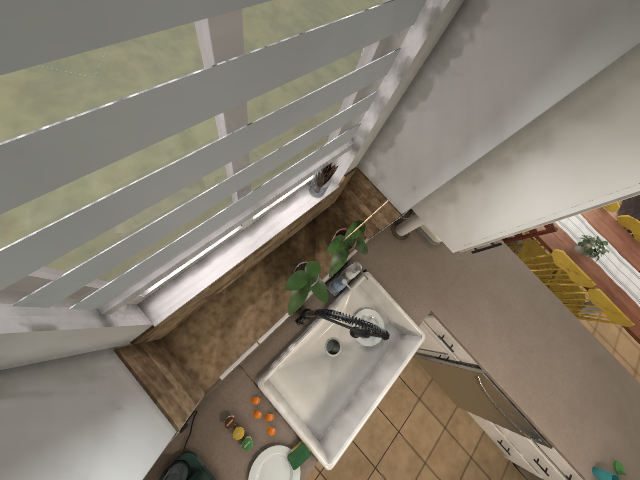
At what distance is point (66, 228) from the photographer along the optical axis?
308mm

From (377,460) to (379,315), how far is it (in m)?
1.400

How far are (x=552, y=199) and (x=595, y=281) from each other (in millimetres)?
2372

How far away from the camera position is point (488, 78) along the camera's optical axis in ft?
1.868

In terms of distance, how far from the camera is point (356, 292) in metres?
1.623

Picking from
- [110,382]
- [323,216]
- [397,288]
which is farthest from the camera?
[397,288]

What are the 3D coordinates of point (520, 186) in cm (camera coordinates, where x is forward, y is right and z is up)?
(75.2, 63.2, 16.9)

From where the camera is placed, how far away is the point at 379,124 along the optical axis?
81.6 cm

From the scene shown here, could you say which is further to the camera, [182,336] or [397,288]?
[397,288]

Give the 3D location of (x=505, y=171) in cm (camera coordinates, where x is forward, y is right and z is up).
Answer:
(75.6, 58.9, 21.7)

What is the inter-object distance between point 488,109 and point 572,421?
2102 mm

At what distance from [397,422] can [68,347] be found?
2.465m

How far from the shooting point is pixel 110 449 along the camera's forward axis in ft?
1.478

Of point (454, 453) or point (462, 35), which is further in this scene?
point (454, 453)

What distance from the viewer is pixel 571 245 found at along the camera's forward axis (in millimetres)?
2233

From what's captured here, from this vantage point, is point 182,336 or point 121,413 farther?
point 182,336

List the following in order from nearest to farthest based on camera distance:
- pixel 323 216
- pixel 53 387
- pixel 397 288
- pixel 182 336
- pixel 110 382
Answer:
pixel 53 387 → pixel 110 382 → pixel 182 336 → pixel 323 216 → pixel 397 288

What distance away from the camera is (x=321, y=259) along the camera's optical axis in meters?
1.274

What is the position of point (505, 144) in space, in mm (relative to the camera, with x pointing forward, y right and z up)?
(713, 554, 285)

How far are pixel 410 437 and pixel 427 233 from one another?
1.856 metres

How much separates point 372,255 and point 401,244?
0.777 ft

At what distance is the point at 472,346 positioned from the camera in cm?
150.5

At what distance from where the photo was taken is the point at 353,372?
1.463 metres
